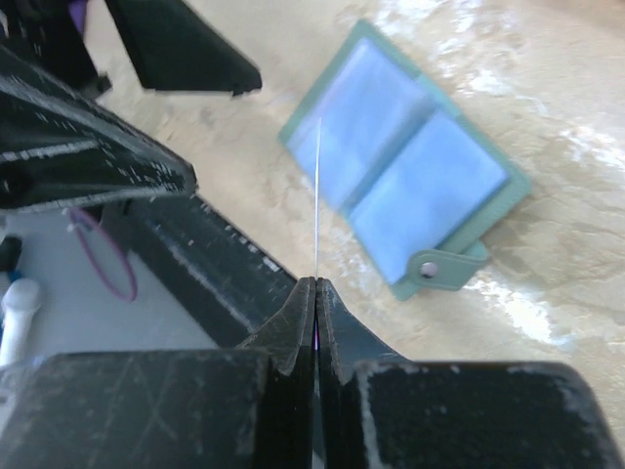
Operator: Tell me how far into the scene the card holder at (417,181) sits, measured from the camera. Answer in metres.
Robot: 0.229 metres
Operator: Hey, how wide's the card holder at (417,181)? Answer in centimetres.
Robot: 9.8 centimetres
